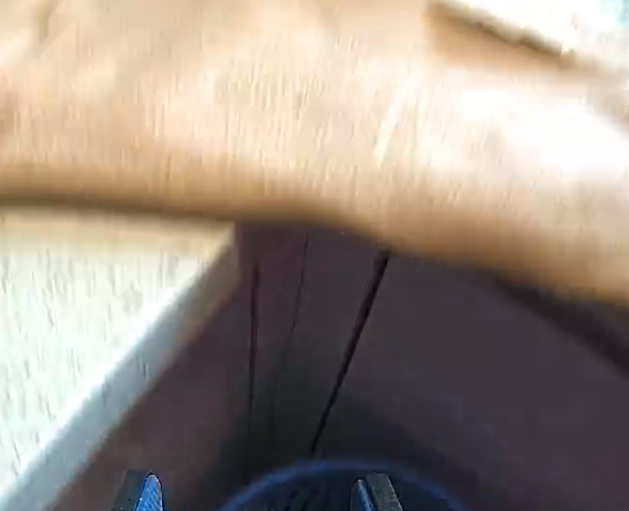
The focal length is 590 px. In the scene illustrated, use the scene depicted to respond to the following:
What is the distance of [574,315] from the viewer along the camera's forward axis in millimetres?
246

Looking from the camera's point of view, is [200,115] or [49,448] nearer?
[49,448]

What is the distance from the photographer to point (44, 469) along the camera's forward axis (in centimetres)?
13.6

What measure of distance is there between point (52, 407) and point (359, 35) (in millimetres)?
172

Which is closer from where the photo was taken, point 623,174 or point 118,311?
point 118,311

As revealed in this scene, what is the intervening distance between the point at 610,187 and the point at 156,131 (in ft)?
0.490

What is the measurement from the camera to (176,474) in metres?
0.334

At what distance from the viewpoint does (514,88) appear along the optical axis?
0.209 m

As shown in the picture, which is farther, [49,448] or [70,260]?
[70,260]

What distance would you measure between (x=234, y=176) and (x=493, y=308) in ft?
0.535

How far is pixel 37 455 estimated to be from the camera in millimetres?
132

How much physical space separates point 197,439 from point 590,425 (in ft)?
0.763

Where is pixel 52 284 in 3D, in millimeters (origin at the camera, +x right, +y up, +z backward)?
(-76, -7, -159)

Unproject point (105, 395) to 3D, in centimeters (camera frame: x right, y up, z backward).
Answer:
(-5.7, -3.7, -14.9)

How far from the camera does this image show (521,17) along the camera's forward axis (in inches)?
9.02

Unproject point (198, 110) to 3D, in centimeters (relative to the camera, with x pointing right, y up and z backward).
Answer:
(-3.6, 4.6, -18.0)

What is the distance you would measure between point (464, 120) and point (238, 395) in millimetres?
252

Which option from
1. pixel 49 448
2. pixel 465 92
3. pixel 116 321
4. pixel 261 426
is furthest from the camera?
pixel 261 426

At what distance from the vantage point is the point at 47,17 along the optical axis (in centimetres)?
21.6

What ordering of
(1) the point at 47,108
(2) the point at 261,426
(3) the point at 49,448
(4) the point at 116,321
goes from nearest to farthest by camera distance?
(3) the point at 49,448
(4) the point at 116,321
(1) the point at 47,108
(2) the point at 261,426

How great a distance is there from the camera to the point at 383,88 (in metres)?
0.198

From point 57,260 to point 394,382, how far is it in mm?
273

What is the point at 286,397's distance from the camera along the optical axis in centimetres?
50.9
